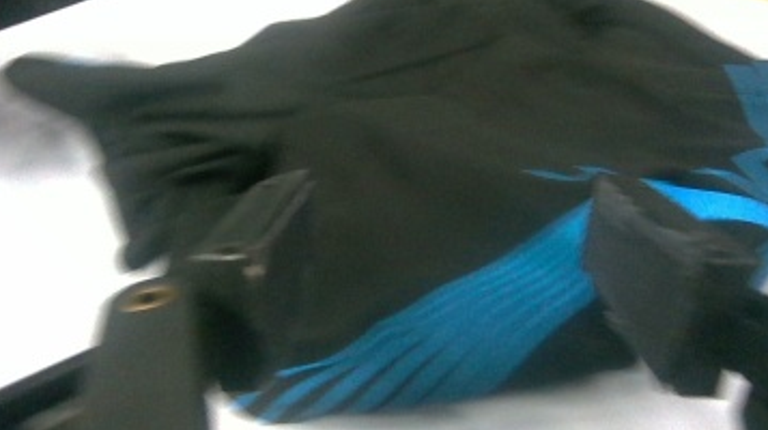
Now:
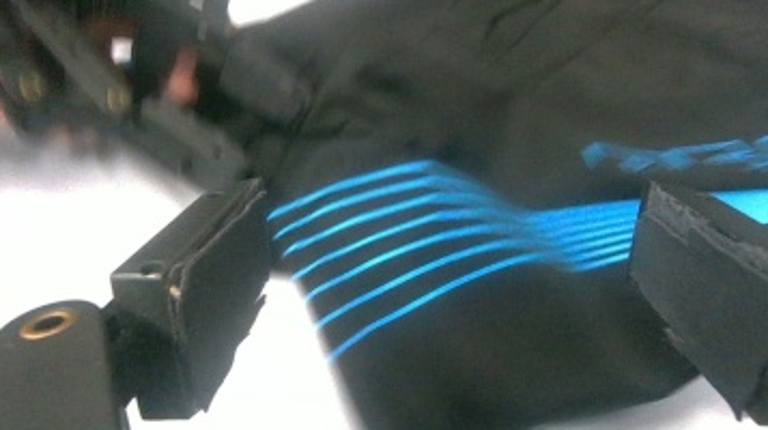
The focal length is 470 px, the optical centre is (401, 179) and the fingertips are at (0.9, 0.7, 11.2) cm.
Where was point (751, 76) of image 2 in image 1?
[667, 116]
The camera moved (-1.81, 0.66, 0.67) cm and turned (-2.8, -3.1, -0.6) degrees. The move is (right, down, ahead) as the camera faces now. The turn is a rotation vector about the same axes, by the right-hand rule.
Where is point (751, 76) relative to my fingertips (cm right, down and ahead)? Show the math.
Match in image 1: (667, 116)
Lens distortion: small
Without the rotation = (667, 116) rotated by (2.8, 3.1, 0.6) degrees = (705, 93)
Shift in x = 705 - 751 = -46 px
Pixels from centre = 705 - 401 = 304 px
Depth = (focal length * move right - pixels from centre * move ahead) / shift = (470 * (-1.81) - 304 * 0.67) / (-46) = (-850.7 - 203.68) / (-46) = -1054.38 / (-46) = 22.9 cm
Right of the camera: about 17.3 cm
Down from the camera: about -5.1 cm
From the fingertips = (right, down, depth) - fingertips = (17.3, -5.1, 22.9) - (0.9, 0.7, 11.2) = (16.4, -5.8, 11.7) cm
Would the fingertips close on that exact spot? no
